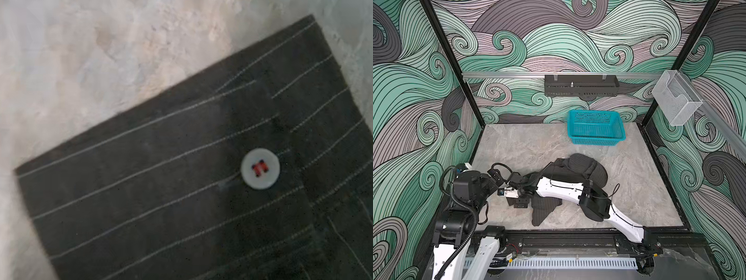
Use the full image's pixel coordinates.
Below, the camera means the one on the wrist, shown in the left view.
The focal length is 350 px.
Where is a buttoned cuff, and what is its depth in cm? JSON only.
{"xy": [163, 213], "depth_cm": 10.4}
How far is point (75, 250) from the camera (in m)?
0.099
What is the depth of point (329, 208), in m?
0.117
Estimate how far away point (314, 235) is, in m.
0.113
